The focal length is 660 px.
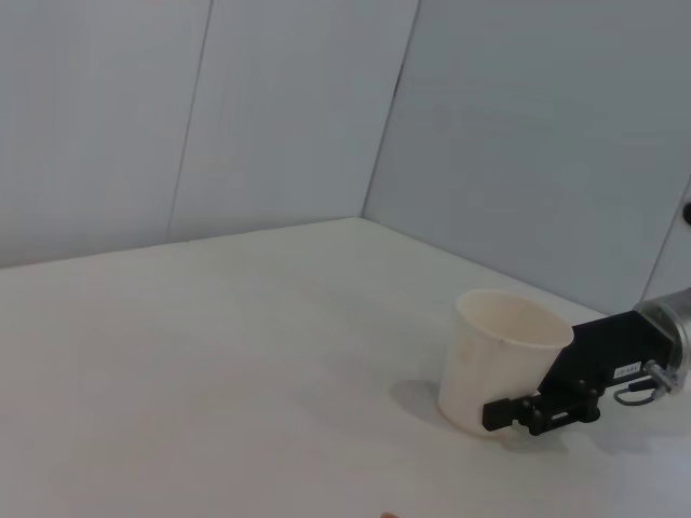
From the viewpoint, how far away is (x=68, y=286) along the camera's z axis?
47.4 cm

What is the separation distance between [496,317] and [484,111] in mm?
476

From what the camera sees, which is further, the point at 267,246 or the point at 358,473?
the point at 267,246

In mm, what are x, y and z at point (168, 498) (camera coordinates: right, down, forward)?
(-77, 108, 301)

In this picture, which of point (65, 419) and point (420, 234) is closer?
point (65, 419)

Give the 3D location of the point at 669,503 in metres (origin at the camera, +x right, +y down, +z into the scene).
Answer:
(0.217, 0.159, 0.434)

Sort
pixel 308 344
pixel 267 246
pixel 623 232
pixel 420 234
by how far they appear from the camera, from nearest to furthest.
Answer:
pixel 308 344, pixel 267 246, pixel 623 232, pixel 420 234

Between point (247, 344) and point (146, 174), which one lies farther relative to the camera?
point (146, 174)

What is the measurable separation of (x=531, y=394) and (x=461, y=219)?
1.625ft

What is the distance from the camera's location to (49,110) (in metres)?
0.481

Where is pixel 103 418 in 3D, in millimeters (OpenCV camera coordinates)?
(-121, 81, 343)

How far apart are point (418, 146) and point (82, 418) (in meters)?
0.674

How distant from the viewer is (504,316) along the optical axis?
0.465m

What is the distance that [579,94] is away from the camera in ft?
2.662

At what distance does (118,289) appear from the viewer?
49.2 centimetres

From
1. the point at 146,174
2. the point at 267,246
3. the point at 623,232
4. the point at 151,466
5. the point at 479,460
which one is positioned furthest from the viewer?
the point at 623,232

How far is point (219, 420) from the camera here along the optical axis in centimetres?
37.0

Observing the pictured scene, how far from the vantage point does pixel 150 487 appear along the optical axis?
0.305 m

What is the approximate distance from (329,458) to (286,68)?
0.457 meters

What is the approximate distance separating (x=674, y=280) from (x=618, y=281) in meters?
0.062

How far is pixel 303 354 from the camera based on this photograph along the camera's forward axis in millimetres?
481

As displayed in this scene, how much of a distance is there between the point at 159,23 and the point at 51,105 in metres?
0.116

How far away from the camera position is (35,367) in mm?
367
